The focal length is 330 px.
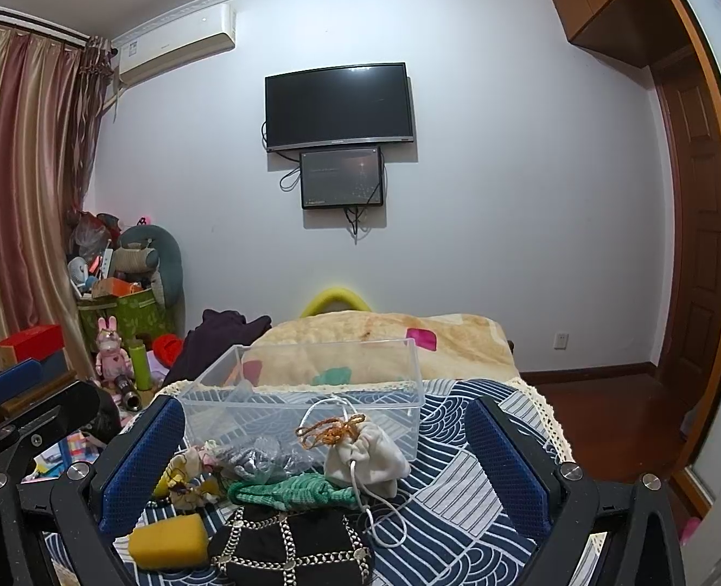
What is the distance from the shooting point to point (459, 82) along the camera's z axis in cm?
144.2

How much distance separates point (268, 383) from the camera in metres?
0.462

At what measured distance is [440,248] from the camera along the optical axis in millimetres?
1630

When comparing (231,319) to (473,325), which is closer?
(473,325)

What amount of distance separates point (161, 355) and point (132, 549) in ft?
3.558

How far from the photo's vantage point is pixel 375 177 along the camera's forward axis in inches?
59.62

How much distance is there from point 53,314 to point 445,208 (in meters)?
2.149

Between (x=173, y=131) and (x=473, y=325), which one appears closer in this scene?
(x=473, y=325)

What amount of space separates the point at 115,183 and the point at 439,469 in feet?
7.679

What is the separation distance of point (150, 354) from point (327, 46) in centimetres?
174.9

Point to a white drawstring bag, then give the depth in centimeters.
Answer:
[367, 460], 22.3 centimeters

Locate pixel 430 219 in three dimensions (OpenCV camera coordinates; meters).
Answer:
(0.348, -0.361, 1.606)

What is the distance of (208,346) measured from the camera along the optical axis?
84.9cm

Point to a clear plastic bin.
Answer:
(299,397)

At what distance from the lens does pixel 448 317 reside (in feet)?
3.240

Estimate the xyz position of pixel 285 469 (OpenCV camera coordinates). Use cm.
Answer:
(-6.4, 15.7, 26.4)

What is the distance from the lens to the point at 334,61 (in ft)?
4.817

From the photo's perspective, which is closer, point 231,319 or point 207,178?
point 231,319

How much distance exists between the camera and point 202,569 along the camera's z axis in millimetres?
173

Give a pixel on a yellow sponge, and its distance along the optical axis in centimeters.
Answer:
(167, 541), 17.0 centimeters
